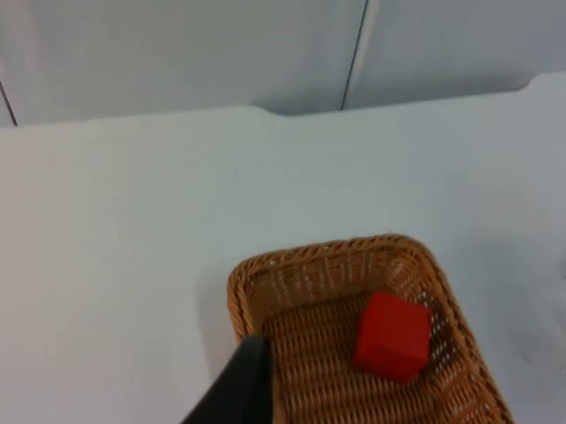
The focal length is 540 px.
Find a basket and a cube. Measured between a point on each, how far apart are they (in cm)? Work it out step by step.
Basket: pixel (318, 254), depth ≈ 47.4 cm
Cube: pixel (393, 336), depth ≈ 43.2 cm
Gap in the image plane ≈ 8.4 cm
Depth gap = 47.4 - 43.2 = 4.2 cm
Total distance = √(gap in the image plane² + depth gap²) = √(8.4² + 4.2²) = 9.4 cm
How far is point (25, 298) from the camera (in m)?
0.494
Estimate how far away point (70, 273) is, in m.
0.514
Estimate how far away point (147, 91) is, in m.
0.631
